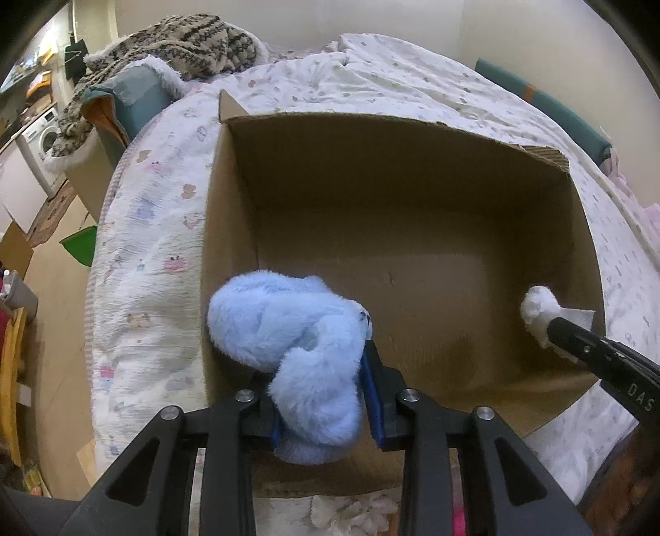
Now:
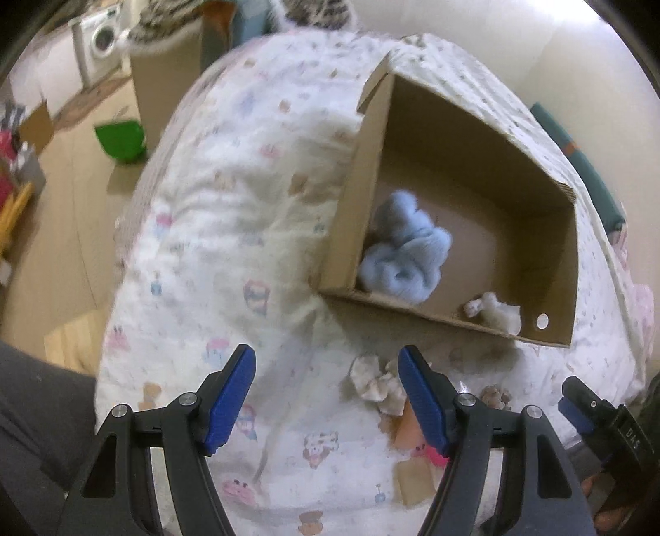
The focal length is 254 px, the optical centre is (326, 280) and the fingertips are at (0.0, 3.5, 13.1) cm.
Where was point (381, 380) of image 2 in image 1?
[344, 515]
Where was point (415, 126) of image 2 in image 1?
[305, 170]
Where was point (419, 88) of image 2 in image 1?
[277, 120]
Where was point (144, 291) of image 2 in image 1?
[108, 453]
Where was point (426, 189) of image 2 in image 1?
[370, 239]
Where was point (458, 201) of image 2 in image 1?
[418, 233]
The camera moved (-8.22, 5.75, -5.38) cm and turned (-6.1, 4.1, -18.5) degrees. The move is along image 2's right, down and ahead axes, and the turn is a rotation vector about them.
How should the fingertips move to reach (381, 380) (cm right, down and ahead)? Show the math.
In image 1: (344, 515)
Lens distortion: too large to triangulate
Depth by eye ~ 17.8 cm
Right of the camera ~ 4.1 cm
Down from the camera ~ 7.5 cm
Offset = (right, down, depth) - fingertips = (4.1, 7.5, 17.8) - (0.0, 3.5, 13.1) = (4.1, 4.0, 4.7) cm
Between the fingers? no
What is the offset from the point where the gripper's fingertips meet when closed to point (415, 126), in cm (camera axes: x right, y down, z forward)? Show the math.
In image 1: (305, 170)
Lens distortion: too large to triangulate
Depth by eye ~ 20.2 cm
Right of the camera ~ 8.5 cm
Down from the camera ~ -14.9 cm
Offset = (right, down, depth) - fingertips = (8.5, -14.9, 20.2) - (0.0, 3.5, 13.1) = (8.5, -18.4, 7.1) cm
Between the fingers? no
